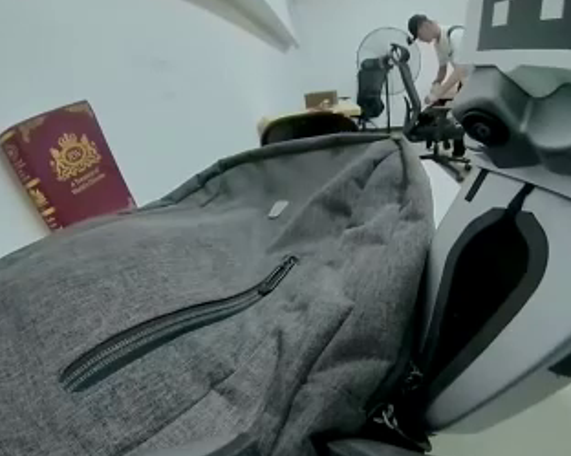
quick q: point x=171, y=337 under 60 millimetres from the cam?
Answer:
no
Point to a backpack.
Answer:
x=165, y=312
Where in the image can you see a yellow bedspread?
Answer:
not in frame
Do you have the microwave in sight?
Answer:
no
